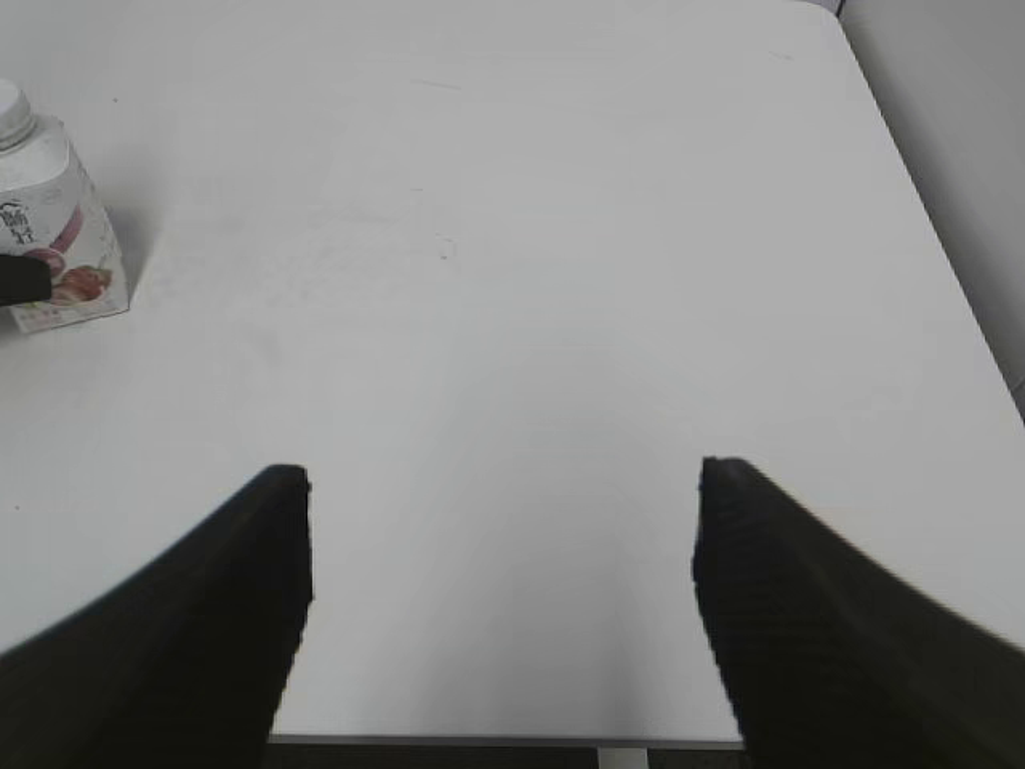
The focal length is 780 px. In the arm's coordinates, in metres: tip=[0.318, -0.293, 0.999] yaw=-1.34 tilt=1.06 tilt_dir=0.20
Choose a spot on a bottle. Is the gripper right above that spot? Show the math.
Bottle: pixel (56, 225)
Where the gripper would land: below the image
Gap right in the image ≈ -0.218 m
Gap up in the image ≈ 0.253 m
Image right, in the arm's axes = (cos(yaw), sin(yaw)) = (cos(-1.34), sin(-1.34)) = (0.229, -0.973)
Image up, in the arm's axes = (-sin(yaw), cos(yaw)) = (0.973, 0.229)
Move = gap right × image right + gap up × image up = -0.218 × (0.229, -0.973) + 0.253 × (0.973, 0.229) = (0.196, 0.270) m
New position = tip + move = (0.318, -0.293) + (0.196, 0.270) = (0.514, -0.023) m
Distance to move = √(0.196² + 0.270²) = 0.334 m
Lined up (within 0.02 m)? 0.334 ≥ 0.02, so no
